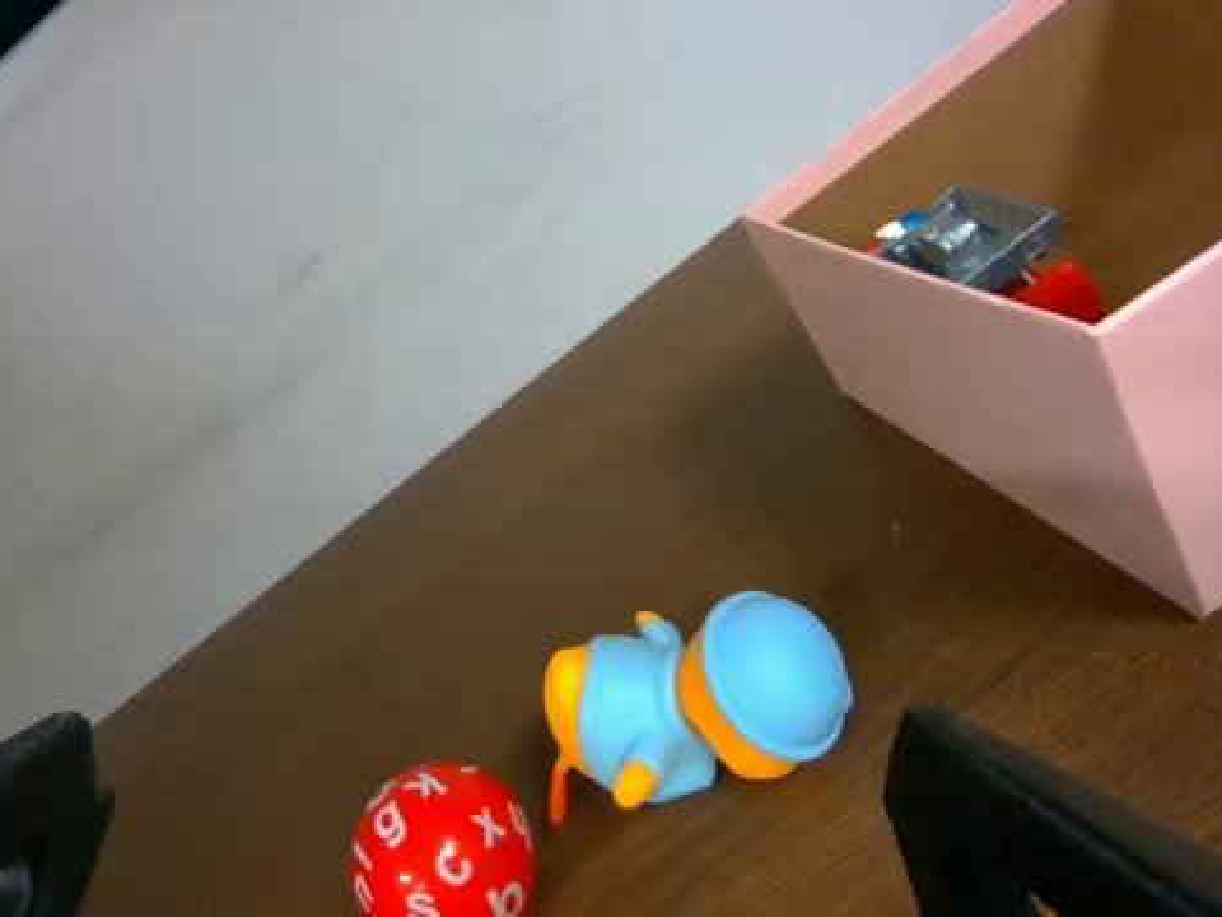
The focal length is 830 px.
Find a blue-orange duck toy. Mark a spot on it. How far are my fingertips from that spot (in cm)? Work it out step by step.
Where the fingertips would meet: pixel (495, 753), depth ≈ 9.5 cm
Blue-orange duck toy: pixel (663, 704), depth ≈ 27.7 cm
Forward = object depth - fingertip depth = 27.7 - 9.5 = 18.2 cm
Right of the fingertips ≈ 5.4 cm
Down from the fingertips ≈ 4.8 cm
Straight-line distance = √(forward² + right² + down²) = √(18.2² + 5.4² + 4.8²) = 19.6 cm
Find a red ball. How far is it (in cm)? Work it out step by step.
Location: (441, 864)
Opposite edges: (355, 840), (530, 840)
Span in the image = 530 - 355 = 175 px
Physical span ≈ 5.9 cm
Depth = focal length · physical span / span in the image = 830 · 5.9 / 175 = 28.0 cm
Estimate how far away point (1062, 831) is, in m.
0.07
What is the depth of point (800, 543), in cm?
33.9
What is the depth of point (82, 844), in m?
0.09
